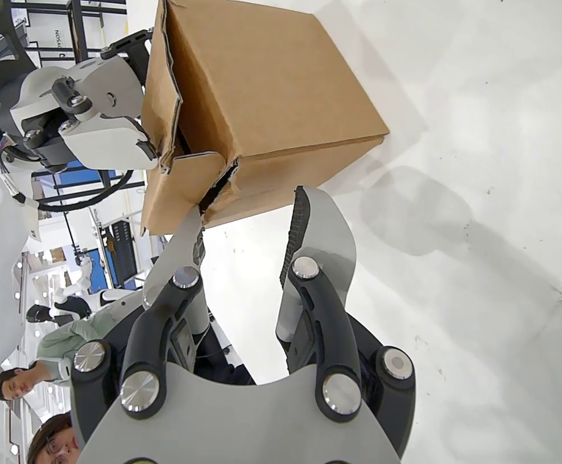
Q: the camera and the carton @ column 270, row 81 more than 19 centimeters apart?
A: No
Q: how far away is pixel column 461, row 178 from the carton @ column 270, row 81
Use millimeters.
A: 83 millimeters or so.
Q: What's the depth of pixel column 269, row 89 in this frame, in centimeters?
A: It's about 9.8 centimeters away.
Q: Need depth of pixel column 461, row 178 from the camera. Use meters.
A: 0.109 meters from the camera.
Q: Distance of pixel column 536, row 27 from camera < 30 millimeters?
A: No
